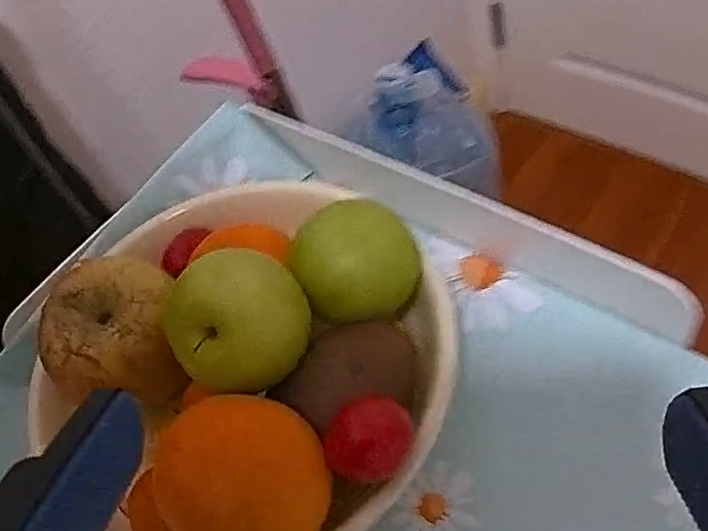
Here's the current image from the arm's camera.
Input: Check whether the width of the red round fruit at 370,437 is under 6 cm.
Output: Yep
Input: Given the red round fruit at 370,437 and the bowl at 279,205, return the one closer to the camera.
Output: The red round fruit.
